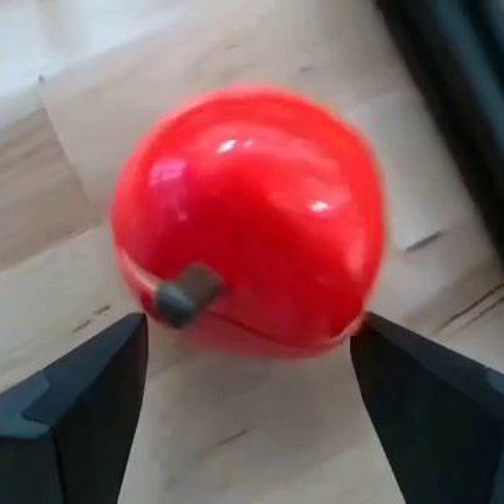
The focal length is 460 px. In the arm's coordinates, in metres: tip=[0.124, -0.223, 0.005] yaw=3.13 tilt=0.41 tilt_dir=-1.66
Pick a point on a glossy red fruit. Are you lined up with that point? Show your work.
Glossy red fruit: pixel (249, 193)
Where the gripper would land: (256, 332)
Offset right in the image ≈ -0.004 m
Offset up in the image ≈ 0.030 m
Image right, in the arm's axes = (cos(yaw), sin(yaw)) = (cos(3.13), sin(3.13)) = (-1.000, 0.012)
Image up, in the arm's axes = (-sin(yaw), cos(yaw)) = (-0.012, -1.000)
Move = offset right × image right + offset up × image up = -0.004 × (-1.000, 0.012) + 0.030 × (-0.012, -1.000) = (0.004, -0.030) m
New position = tip + move = (0.124, -0.223) + (0.004, -0.030) = (0.128, -0.253) m
Distance to move = √(0.004² + (-0.030)²) = 0.030 m
Lined up (within 0.02 m)? 0.030 ≥ 0.02, so no
